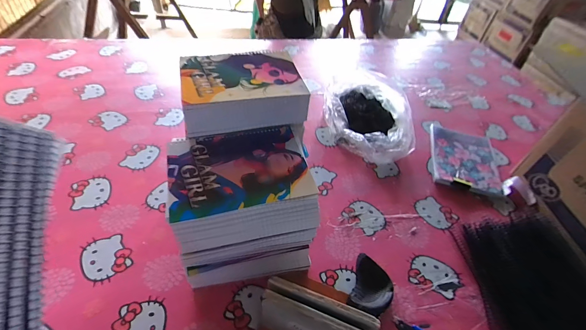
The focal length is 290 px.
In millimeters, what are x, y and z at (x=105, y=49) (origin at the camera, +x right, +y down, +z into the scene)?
(-635, -390, 985)

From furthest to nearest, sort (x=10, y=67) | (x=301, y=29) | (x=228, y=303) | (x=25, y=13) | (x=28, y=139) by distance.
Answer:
(x=25, y=13)
(x=301, y=29)
(x=10, y=67)
(x=228, y=303)
(x=28, y=139)

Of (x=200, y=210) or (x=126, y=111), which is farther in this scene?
(x=126, y=111)

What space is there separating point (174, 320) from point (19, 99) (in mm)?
751

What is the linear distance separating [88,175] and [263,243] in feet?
1.44

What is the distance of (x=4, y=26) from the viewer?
68.19 inches

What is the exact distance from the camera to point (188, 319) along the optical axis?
447 mm

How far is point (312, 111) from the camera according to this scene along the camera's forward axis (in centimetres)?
83.6

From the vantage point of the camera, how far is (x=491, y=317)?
1.585 ft

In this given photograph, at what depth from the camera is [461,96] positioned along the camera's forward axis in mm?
1010

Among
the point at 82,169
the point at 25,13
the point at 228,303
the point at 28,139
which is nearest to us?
the point at 28,139

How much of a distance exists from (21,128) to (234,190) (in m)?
0.22

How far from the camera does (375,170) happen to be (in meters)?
0.69

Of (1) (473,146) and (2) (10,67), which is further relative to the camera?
(2) (10,67)

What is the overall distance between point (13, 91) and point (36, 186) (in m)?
0.82

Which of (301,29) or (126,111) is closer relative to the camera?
(126,111)

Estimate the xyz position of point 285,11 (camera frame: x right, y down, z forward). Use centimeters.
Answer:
(-4.2, -85.1, 161.3)

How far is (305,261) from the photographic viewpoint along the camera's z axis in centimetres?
50.4

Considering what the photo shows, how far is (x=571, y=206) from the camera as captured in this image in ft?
1.92

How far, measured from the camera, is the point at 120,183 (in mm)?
606

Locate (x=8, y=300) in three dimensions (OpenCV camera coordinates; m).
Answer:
(-0.196, 0.093, 0.200)

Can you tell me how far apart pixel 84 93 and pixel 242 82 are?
599mm

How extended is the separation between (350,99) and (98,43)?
898 mm
